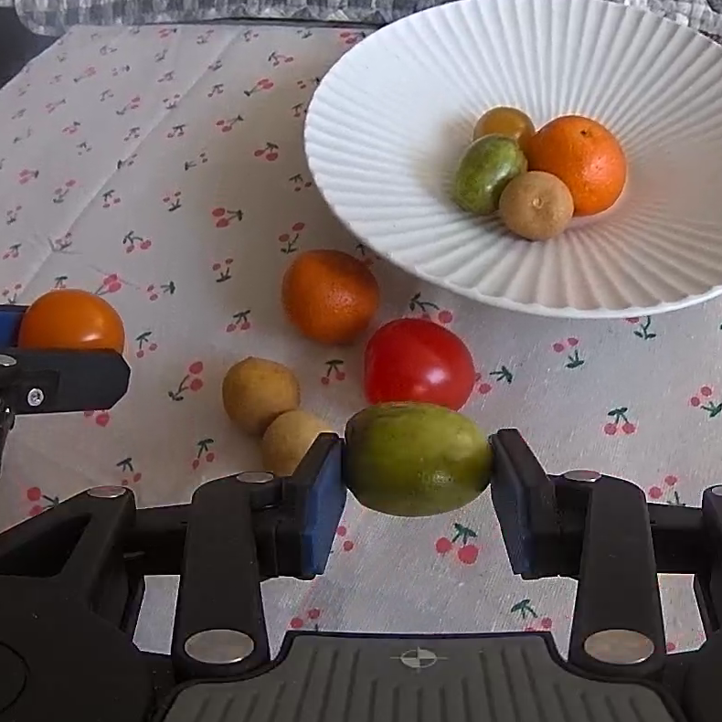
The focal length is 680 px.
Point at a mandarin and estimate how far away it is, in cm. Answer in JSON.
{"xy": [580, 164], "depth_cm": 26.6}
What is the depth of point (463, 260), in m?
0.245
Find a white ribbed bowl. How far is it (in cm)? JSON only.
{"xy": [695, 91], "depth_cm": 30.6}
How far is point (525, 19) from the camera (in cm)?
34.3
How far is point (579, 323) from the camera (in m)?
0.261
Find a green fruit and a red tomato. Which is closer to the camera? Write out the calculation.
Green fruit: at (418, 459), depth ≈ 12.9 cm
Red tomato: at (420, 363), depth ≈ 22.5 cm
Compare the depths: 12.9 < 22.5
Closer: green fruit
